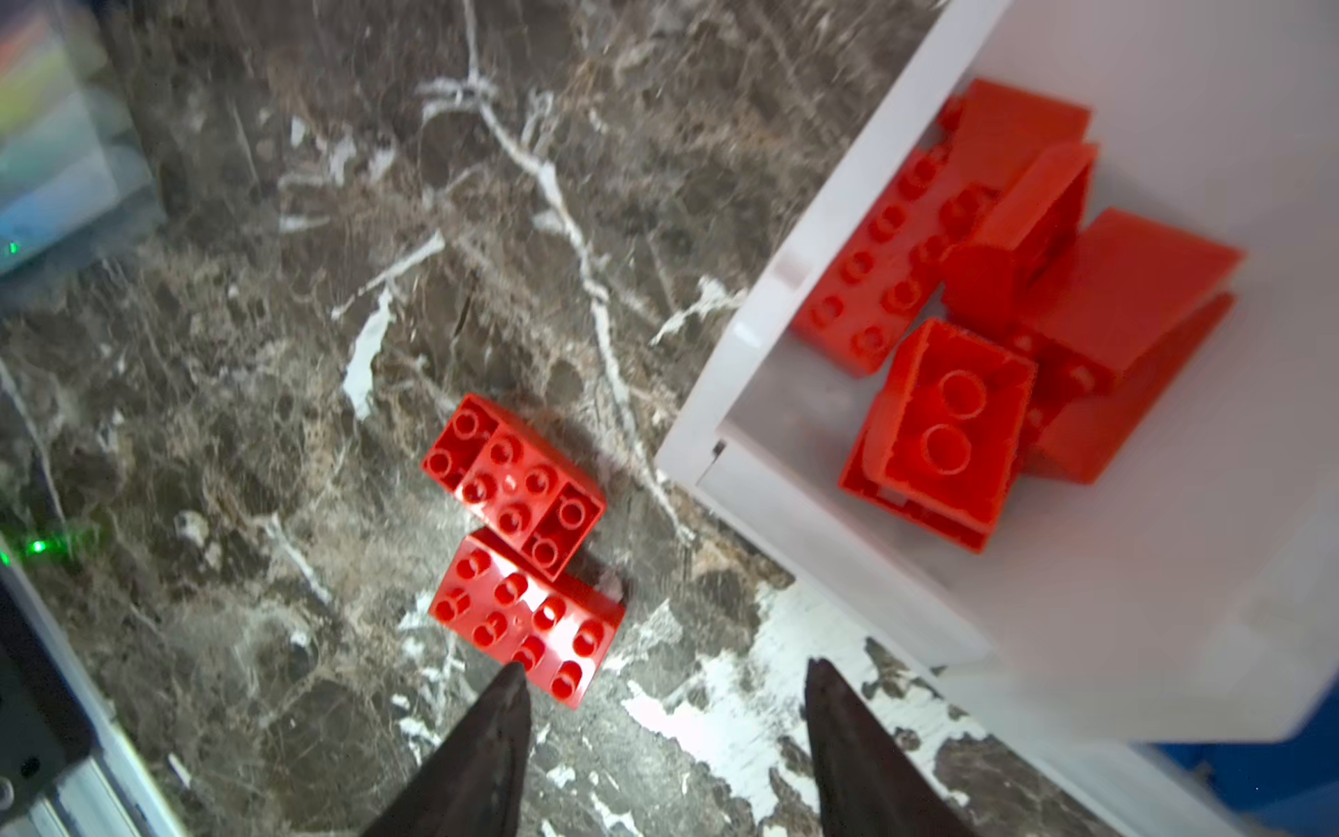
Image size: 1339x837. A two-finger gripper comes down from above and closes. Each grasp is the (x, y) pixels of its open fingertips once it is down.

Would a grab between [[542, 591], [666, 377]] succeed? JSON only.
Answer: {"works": false, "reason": "finger_hits_object"}

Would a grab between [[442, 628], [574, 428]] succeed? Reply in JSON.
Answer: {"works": true}

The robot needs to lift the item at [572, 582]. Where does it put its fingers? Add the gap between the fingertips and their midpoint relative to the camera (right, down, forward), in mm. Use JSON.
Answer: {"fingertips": [[469, 649], [591, 441]], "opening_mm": 90, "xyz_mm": [-51, 46, 180]}

